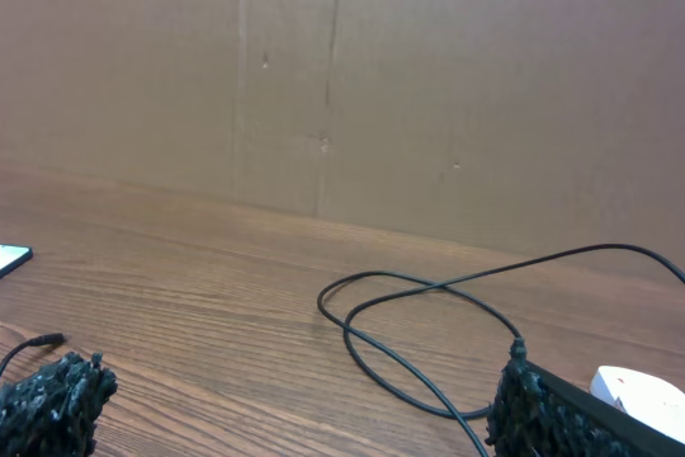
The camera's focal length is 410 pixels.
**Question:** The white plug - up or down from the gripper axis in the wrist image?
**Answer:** Down.

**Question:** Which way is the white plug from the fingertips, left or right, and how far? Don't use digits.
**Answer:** Right by twenty-four centimetres.

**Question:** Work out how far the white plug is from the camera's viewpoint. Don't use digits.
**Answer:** Twenty-seven centimetres.

